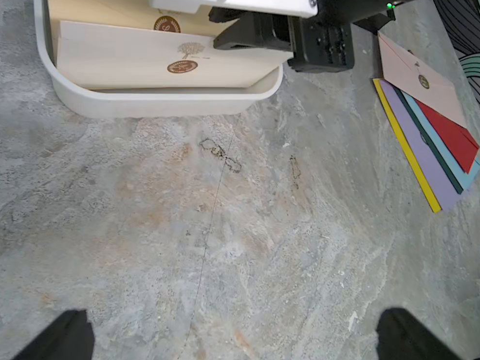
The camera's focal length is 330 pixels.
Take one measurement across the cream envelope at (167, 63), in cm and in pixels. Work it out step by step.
Physical span ~ 19.0 cm
Edges: (56, 52), (267, 74)
Span in the image = sqrt((267 - 56)**2 + (74 - 52)**2) = 212 px
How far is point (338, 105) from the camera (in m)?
0.49
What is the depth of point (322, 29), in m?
0.22
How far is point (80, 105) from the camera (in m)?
0.29
